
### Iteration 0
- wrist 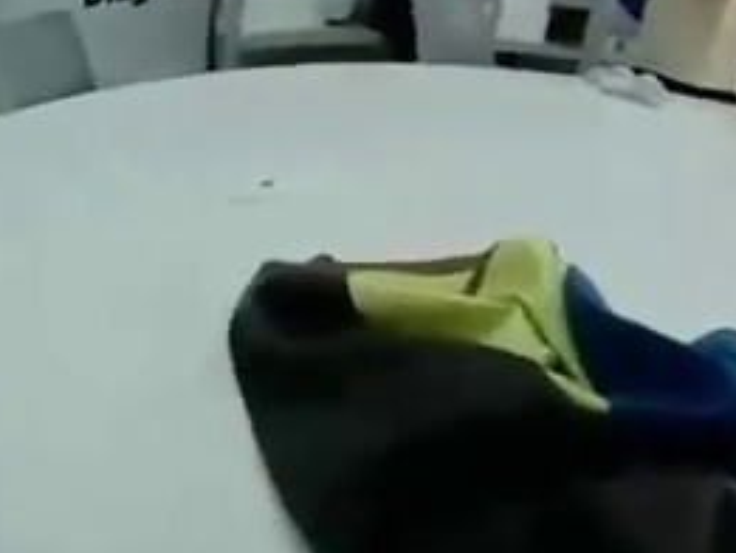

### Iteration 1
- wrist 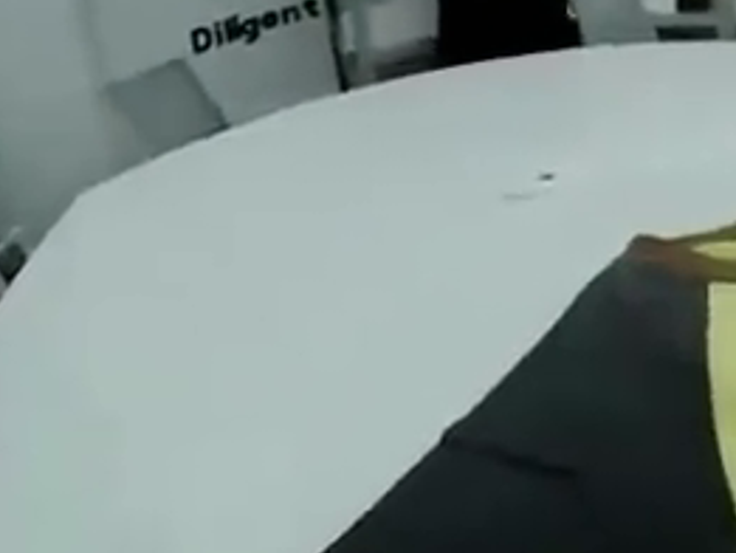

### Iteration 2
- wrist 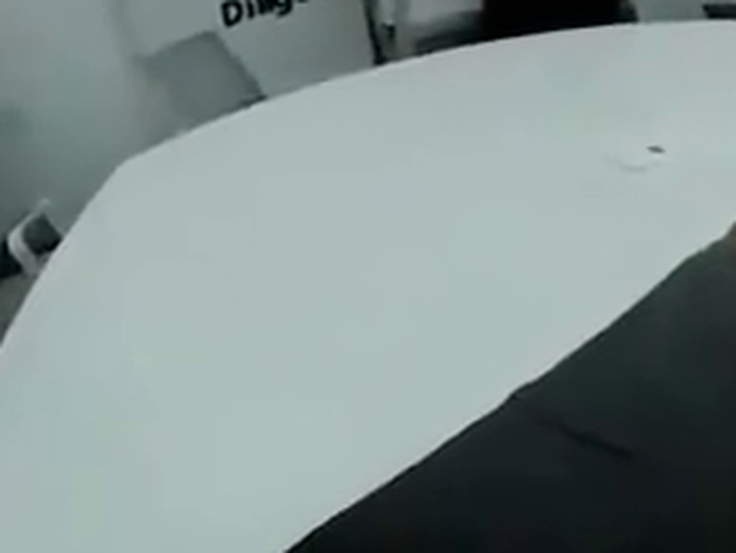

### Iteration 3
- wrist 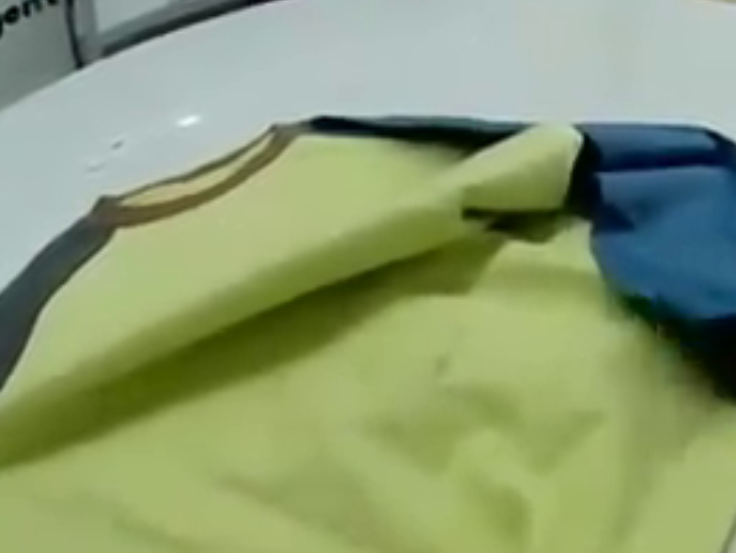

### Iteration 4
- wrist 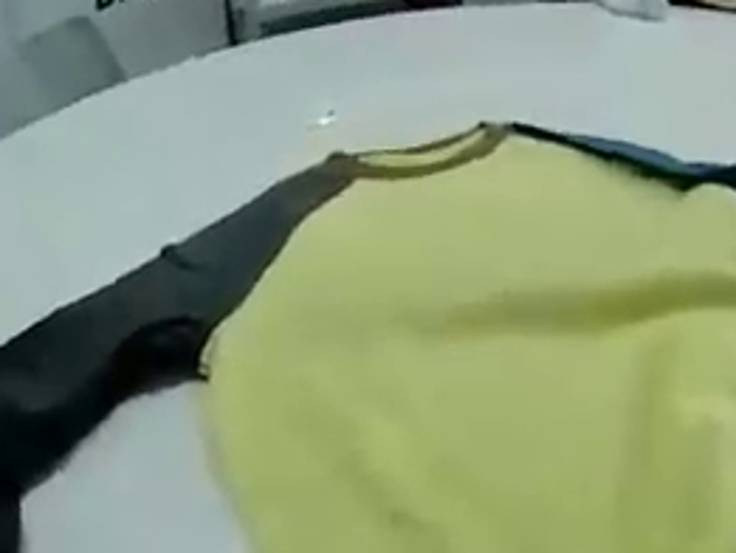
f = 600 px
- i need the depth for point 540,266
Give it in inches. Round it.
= 11
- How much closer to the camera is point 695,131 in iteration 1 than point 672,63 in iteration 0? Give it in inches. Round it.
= 32
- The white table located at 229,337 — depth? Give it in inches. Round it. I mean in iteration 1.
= 12
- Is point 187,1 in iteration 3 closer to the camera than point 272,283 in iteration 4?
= no
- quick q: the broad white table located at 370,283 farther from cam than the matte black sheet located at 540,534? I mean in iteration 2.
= yes
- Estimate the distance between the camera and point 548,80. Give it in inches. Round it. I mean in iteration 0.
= 42
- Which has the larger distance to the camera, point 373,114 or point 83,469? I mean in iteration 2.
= point 373,114
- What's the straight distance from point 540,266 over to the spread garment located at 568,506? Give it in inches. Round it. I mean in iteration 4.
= 5
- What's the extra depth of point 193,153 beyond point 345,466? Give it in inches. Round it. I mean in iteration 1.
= 24
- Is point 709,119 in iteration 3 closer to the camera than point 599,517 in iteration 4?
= no
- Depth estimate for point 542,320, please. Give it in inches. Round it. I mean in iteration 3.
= 8
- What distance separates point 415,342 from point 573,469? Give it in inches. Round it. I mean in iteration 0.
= 3
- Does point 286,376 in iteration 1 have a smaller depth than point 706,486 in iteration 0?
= no
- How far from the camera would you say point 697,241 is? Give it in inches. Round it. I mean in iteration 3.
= 9
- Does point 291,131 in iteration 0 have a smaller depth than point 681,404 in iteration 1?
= no
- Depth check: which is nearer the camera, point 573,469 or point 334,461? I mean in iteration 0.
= point 573,469
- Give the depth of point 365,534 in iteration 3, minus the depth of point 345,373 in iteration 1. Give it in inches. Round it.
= -4
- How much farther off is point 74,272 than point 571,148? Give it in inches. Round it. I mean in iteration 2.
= 3
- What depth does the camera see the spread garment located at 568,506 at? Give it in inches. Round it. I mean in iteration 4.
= 7
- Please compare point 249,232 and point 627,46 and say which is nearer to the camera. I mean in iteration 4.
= point 249,232
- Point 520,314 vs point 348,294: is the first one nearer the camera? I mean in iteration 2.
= yes
